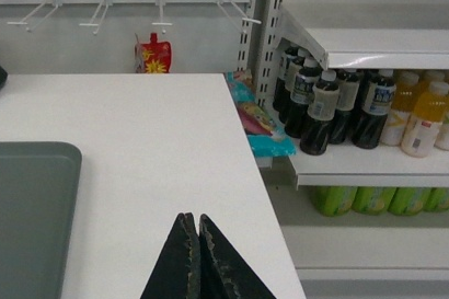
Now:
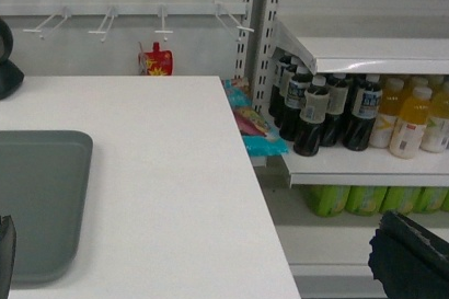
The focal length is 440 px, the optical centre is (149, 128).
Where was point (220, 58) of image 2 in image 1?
[222, 49]
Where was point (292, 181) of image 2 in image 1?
[299, 182]
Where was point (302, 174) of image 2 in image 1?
[309, 175]
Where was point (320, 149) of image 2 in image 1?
[328, 147]
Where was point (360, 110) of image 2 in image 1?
[372, 106]
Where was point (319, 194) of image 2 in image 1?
[325, 193]
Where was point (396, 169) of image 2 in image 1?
[410, 169]
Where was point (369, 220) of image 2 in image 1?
[377, 219]
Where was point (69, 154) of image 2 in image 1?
[54, 171]
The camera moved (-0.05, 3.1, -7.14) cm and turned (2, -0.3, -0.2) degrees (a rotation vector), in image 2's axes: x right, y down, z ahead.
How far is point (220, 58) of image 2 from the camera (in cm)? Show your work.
In image 1: (222, 49)
Lens distortion: small
With the camera's turn undone = (222, 49) rotated by (-2, 0.3, 0.2) degrees = (224, 65)
Shift in y = 65 - 58 = 7 px, too small to triangulate
Depth: about 126.1 cm
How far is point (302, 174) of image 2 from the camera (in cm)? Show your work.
In image 1: (309, 175)
Lens distortion: small
With the camera's turn undone = (309, 175) rotated by (-2, 0.3, 0.2) degrees = (312, 191)
Shift in y = 191 - 174 = 17 px
Pixels from centre = 191 - 128 = 63 px
Depth = (focal length * move down - pixels from centre * move ahead) / shift = (440 * 3.1 - 63 * (-7.14)) / 17 = (1364 - (-449.82)) / 17 = 1813.82 / 17 = 106.7 cm
